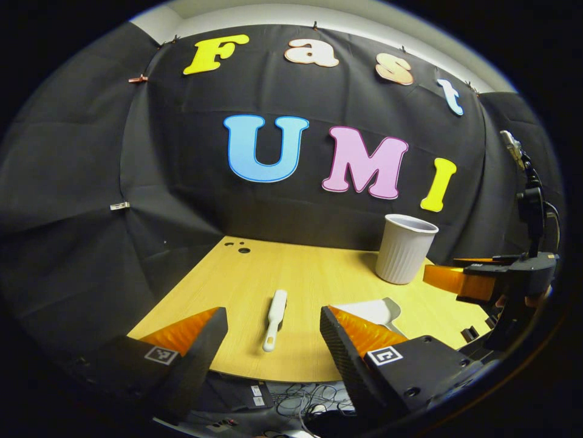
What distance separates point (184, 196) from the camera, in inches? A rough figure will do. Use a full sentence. The distance between the lens and point (184, 196) is 31 inches.
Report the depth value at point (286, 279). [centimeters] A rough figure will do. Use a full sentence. Point (286, 279) sits 64 centimeters from the camera.
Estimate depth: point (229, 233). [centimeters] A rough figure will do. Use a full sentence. The estimated depth of point (229, 233) from the camera is 88 centimeters.
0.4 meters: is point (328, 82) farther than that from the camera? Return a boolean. True
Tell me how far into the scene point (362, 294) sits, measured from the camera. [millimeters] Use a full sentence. From where the picture was taken, point (362, 294) is about 575 millimeters away.
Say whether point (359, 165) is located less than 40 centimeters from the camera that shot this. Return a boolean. False
